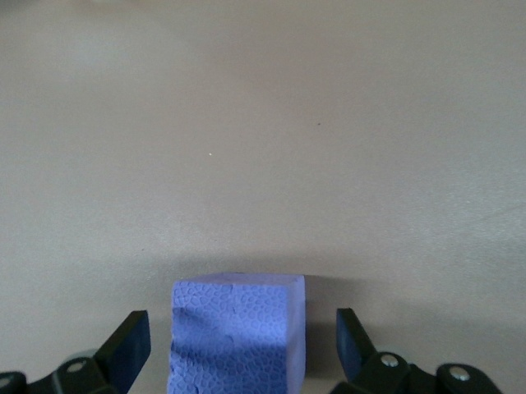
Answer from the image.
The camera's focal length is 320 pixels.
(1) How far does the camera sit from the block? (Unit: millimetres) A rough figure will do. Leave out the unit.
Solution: 148
